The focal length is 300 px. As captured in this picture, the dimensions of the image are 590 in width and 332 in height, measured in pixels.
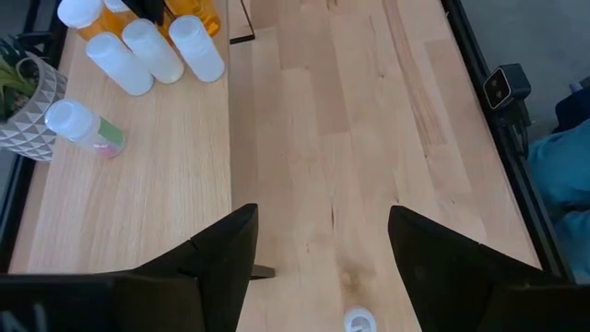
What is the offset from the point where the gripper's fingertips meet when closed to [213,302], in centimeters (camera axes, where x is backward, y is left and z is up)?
(4.7, 2.8, -0.9)

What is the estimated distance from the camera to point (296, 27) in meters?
0.524

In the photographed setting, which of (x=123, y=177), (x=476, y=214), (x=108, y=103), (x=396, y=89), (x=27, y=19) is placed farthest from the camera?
(x=27, y=19)

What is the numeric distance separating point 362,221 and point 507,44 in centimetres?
129.7

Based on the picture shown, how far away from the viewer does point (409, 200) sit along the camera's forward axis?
1.277 ft

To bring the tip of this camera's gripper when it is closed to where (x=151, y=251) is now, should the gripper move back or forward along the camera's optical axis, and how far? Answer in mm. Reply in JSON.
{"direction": "forward", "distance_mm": 144}

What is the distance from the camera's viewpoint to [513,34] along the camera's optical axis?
1.238 m

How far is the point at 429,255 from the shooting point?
0.260 ft

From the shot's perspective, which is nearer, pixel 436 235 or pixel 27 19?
pixel 436 235

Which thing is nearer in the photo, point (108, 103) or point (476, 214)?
point (108, 103)

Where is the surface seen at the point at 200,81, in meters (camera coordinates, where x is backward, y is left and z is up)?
(-0.318, 0.104, 0.093)

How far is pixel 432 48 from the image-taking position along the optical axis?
0.473 meters

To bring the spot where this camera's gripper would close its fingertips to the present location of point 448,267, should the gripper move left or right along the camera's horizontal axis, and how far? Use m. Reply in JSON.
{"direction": "right", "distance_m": 0.026}

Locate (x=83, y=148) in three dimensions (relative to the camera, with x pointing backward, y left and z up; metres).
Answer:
(-0.303, 0.220, 0.021)

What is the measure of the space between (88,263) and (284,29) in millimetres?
452

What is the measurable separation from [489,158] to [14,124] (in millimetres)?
616

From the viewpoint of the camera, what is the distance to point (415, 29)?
0.490 m

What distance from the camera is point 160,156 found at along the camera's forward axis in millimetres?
289

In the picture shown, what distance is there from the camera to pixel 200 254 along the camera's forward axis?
2.67 inches

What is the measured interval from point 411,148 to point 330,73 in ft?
0.578

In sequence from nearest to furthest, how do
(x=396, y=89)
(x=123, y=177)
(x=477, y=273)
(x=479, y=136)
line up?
(x=477, y=273) → (x=123, y=177) → (x=479, y=136) → (x=396, y=89)

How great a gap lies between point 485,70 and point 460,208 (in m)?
0.222

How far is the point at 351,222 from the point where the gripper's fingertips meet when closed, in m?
0.290

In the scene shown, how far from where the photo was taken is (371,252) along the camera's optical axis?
372 mm

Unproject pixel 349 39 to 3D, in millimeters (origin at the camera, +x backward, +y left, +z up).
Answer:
(-499, -88, 218)

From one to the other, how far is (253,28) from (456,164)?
409mm

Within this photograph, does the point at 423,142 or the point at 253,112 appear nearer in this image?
the point at 423,142
